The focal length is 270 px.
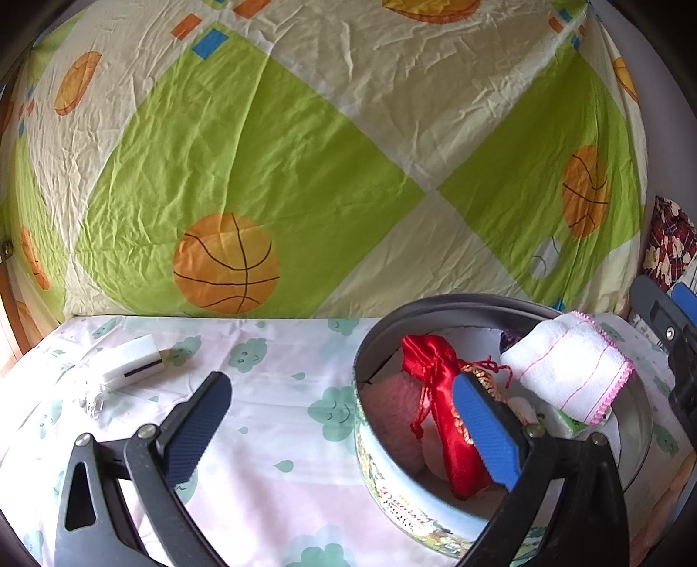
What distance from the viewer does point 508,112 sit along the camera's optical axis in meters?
0.218

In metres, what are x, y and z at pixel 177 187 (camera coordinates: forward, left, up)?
(0.249, 0.191, 0.128)

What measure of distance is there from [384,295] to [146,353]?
12.15 inches

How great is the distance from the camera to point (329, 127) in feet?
0.763

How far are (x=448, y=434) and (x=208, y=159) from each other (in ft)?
1.068

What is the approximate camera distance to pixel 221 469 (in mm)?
154

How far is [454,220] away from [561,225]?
19.4cm

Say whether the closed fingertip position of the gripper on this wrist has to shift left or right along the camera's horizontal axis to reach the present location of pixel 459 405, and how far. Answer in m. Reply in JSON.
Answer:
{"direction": "right", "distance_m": 0.051}

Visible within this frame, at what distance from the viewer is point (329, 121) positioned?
0.229 m

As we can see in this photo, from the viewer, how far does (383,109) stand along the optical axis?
0.741 ft

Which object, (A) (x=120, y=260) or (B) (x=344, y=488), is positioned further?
(A) (x=120, y=260)

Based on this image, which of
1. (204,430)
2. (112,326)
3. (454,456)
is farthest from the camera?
(112,326)

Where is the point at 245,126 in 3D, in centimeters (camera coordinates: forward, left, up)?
(22.6, 10.0, 18.2)

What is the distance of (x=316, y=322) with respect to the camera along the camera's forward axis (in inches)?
13.74

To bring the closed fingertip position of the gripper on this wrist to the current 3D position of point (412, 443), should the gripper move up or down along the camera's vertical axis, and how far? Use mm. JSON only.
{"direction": "down", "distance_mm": 51}

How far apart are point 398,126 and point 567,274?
359mm

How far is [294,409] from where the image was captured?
21.9cm

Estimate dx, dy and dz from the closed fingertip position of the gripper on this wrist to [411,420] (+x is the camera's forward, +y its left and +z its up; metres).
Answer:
(0.018, -0.044, -0.041)

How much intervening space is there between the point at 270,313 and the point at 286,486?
0.803 feet

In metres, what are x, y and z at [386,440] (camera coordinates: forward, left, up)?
(0.137, -0.027, -0.082)

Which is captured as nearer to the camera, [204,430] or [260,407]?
[204,430]

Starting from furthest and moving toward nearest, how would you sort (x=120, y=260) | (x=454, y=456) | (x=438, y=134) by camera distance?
(x=120, y=260)
(x=438, y=134)
(x=454, y=456)

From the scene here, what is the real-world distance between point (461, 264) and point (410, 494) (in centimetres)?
30.6

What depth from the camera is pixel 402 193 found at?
27.6 cm

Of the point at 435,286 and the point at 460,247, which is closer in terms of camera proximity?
the point at 460,247

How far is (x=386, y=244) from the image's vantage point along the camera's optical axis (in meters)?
0.315

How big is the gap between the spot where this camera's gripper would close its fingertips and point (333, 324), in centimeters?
21.3
